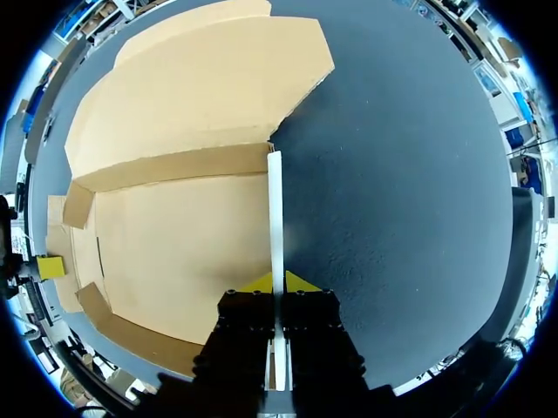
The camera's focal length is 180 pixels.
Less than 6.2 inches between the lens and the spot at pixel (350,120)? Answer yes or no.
yes
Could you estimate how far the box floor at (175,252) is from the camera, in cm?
around 11.8 centimeters
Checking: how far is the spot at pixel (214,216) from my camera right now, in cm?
around 11.9 centimeters
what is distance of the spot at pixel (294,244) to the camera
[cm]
around 11.7 centimeters
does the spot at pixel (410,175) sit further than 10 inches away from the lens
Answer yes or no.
no
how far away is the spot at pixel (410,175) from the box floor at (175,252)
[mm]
around 190 millimeters
